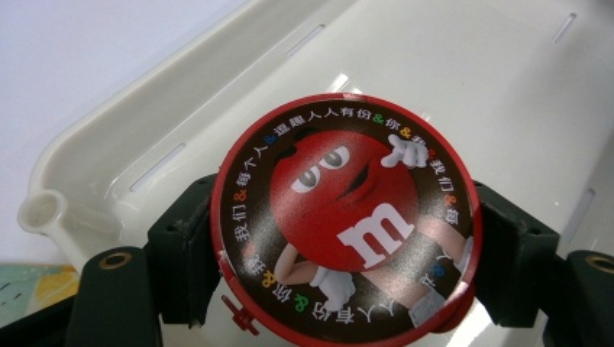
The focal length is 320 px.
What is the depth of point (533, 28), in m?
0.203
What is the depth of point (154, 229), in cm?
6.8
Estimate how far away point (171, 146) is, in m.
0.167
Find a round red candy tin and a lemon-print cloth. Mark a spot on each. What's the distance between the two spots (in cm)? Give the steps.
Round red candy tin: at (346, 221), depth: about 7.5 cm
Lemon-print cloth: at (36, 285), depth: about 10.0 cm
Gap across the image: about 9.9 cm
Depth gap = 10.0 - 7.5 = 2.5 cm
Total distance = sqrt(gap across the image^2 + depth gap^2) = sqrt(9.9^2 + 2.5^2) = 10.2 cm
